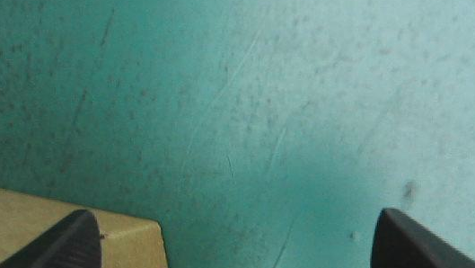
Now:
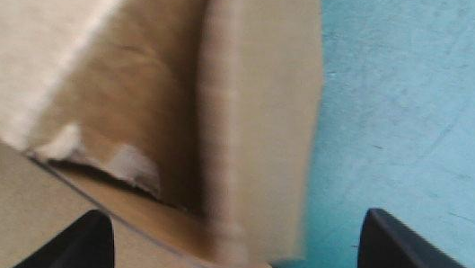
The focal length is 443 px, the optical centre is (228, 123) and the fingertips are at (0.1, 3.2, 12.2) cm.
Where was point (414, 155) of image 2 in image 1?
out of view
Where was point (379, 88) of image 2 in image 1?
[213, 218]
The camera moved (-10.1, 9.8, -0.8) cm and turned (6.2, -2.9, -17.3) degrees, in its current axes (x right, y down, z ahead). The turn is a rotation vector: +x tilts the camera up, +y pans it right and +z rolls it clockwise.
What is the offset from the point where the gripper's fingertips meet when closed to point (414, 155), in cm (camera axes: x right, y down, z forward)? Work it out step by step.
In image 1: out of view, so can't triangulate
Estimated depth ≈ 24.1 cm
Right of the camera = (x - centre x) · depth / focal length = (414 - 228) · 24.1 / 443 = 10.1 cm
Down from the camera = (y - centre y) · depth / focal length = (155 - 123) · 24.1 / 443 = 1.7 cm
From the fingertips = (right, down, depth) - fingertips = (10.1, 1.7, 24.1) - (0.1, 3.2, 12.2) = (10.0, -1.5, 11.9) cm
Between the fingers? no
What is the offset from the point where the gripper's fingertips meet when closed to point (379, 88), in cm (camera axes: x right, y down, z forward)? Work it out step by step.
In image 1: (213, 218)
Lens distortion: small
With the camera's turn undone = (213, 218) rotated by (-6.2, 2.9, 17.3) degrees = (199, 263)
Parallax in x = 199 - 379 = -180 px
Pixels from centre = 199 - 228 = -29 px
Depth = (focal length · move right - pixels from centre · move ahead) / parallax = (443 · (-10.1) - (-29) · (-0.8)) / (-180) = (-4474.3 - 23.2) / (-180) = -4497.5 / (-180) = 25.0 cm
Right of the camera = (x - centre x) · depth / focal length = (379 - 228) · 25.0 / 443 = 8.5 cm
Down from the camera = (y - centre y) · depth / focal length = (88 - 123) · 25.0 / 443 = -2.0 cm
From the fingertips = (right, down, depth) - fingertips = (8.5, -2.0, 25.0) - (0.1, 3.2, 12.2) = (8.4, -5.2, 12.8) cm
Between the fingers? no
